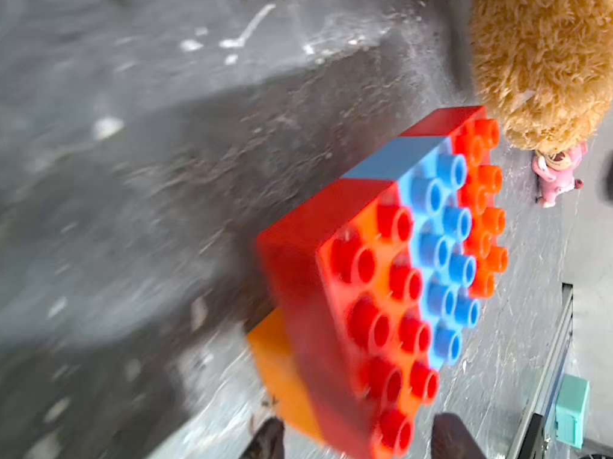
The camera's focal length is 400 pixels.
(1) Suppose a tracker confused the two and placed the blue brick at column 420, row 164 at the tiny pink figurine at column 553, row 169's location. In the image, is its error toward the left or right?
Solution: right
(2) Always grabbing the rightmost remaining item in view, which of the tiny pink figurine at column 553, row 169 or the blue brick at column 420, row 164 gets picked second?
Solution: the blue brick
